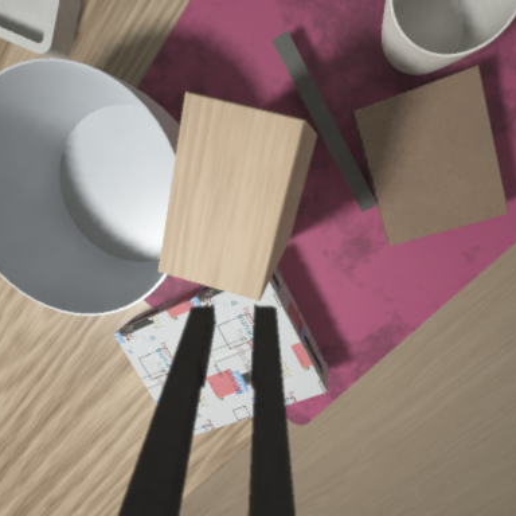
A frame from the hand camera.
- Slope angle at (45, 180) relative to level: 72 degrees
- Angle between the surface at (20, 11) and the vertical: 90 degrees
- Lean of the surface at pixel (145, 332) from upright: 90 degrees
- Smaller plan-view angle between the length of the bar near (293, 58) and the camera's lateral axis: 59 degrees
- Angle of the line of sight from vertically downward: 19 degrees
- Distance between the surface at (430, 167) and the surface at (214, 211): 206 mm
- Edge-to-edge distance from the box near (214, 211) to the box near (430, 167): 35 mm
